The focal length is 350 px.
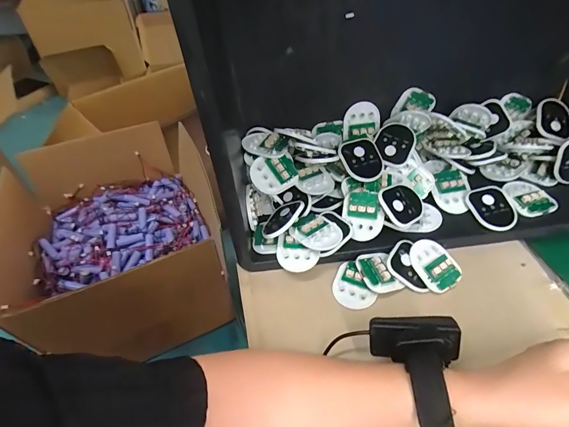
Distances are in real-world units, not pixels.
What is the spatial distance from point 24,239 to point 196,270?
0.574 m

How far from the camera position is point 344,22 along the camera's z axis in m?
0.408

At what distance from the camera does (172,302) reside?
523 mm

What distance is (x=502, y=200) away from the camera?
1.414 ft

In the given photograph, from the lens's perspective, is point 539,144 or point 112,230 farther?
point 112,230

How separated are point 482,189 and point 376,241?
156mm

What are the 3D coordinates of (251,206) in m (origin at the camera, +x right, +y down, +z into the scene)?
(-0.040, -0.008, 0.419)

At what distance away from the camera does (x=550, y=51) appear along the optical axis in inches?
17.48

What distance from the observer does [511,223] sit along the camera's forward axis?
416mm

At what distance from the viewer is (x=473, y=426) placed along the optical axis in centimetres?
23.5

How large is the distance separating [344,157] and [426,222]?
12.6 centimetres

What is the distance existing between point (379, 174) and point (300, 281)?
0.161 m

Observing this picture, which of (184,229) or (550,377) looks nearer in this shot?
(550,377)

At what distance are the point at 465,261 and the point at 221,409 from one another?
1.004 ft

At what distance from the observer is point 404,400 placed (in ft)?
0.809

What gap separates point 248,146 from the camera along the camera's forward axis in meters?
0.421

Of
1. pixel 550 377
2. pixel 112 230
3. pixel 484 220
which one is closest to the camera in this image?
pixel 550 377

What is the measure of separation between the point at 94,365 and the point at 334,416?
171 millimetres

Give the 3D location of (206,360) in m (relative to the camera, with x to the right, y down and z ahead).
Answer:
(-0.066, 0.124, 0.299)

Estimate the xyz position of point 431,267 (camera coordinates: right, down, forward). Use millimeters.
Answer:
(161, 59, 388)

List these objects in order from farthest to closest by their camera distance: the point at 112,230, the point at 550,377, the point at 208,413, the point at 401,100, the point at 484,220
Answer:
the point at 112,230 → the point at 401,100 → the point at 484,220 → the point at 208,413 → the point at 550,377

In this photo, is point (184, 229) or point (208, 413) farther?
point (184, 229)

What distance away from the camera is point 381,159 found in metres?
0.440
